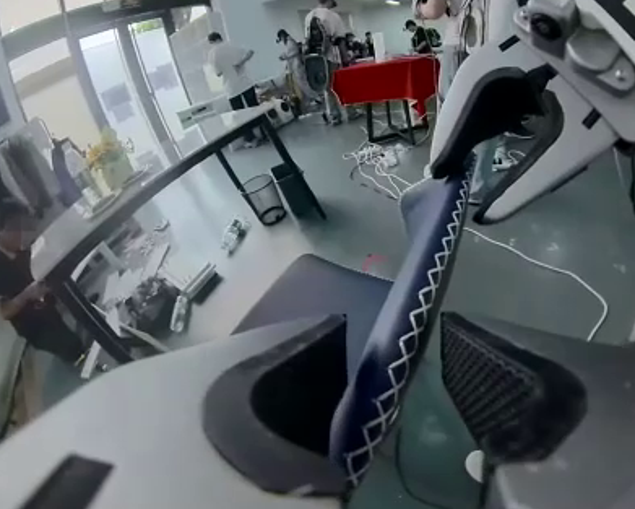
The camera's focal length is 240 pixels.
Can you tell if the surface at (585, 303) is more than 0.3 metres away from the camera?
Yes
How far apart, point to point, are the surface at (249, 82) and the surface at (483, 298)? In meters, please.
3.25
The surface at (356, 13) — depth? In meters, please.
4.38
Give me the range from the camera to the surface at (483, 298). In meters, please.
0.86
